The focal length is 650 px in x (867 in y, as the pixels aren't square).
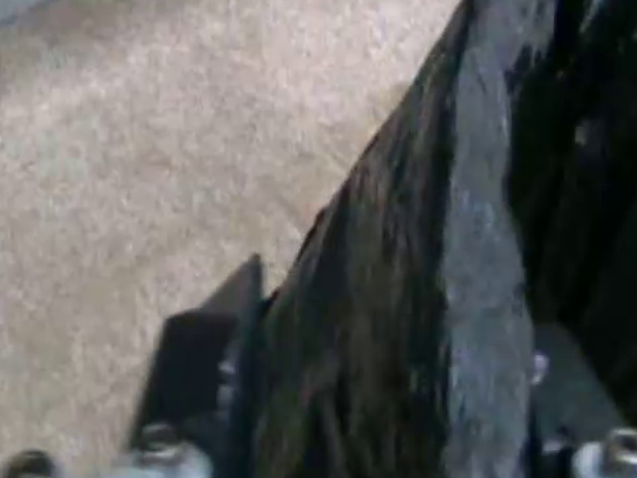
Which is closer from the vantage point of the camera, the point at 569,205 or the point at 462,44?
the point at 462,44

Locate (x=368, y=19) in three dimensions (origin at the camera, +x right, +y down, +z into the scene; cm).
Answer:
(4.1, -13.5, 54.7)

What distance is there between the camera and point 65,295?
334 mm

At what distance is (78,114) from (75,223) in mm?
56

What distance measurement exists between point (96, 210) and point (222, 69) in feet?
0.42

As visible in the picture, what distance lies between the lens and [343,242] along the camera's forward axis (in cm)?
12.4

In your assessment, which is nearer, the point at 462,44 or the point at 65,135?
the point at 462,44

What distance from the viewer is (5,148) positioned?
34.9 cm

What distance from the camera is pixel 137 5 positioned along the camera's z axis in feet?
1.41

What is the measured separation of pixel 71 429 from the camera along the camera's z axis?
1.014 feet

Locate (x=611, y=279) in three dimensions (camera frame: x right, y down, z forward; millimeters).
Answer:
(92, 10, 204)

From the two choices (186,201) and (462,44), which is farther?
(186,201)

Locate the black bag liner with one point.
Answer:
[459,345]

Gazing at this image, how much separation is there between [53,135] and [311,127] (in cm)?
17.9

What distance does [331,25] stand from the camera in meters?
0.52

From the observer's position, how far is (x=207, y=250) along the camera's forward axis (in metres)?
0.39

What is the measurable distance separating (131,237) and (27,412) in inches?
3.78

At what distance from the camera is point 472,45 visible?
118mm
